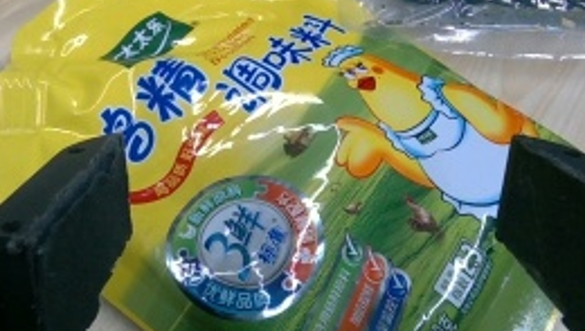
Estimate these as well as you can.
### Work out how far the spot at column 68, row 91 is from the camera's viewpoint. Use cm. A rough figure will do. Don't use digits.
Sixteen centimetres

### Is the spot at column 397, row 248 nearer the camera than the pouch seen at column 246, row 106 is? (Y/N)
Y

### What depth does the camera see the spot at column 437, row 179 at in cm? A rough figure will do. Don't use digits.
Fifteen centimetres

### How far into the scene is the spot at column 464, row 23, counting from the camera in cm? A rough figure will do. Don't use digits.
Twenty-two centimetres

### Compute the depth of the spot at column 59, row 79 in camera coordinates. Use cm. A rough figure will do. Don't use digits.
Seventeen centimetres

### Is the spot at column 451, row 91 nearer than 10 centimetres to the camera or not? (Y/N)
N

